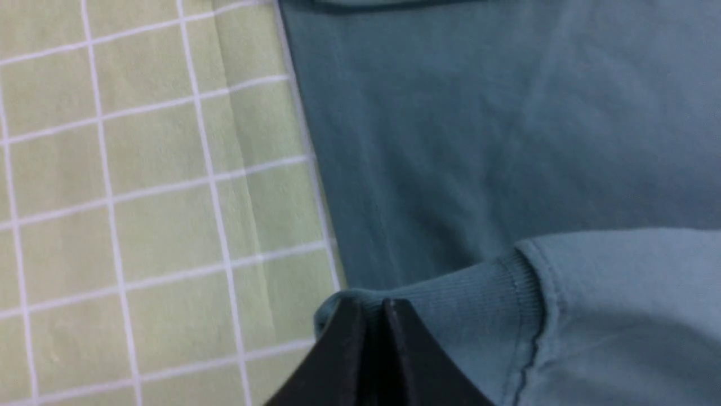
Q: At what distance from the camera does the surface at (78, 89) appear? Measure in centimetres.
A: 25 cm
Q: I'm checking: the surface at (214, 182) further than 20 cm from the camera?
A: yes
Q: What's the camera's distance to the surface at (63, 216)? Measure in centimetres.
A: 24 cm
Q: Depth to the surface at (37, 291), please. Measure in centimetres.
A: 23 cm
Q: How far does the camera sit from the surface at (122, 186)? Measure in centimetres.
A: 24 cm
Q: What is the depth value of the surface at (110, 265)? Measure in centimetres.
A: 23 cm
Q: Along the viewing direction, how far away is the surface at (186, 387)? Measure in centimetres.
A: 22 cm
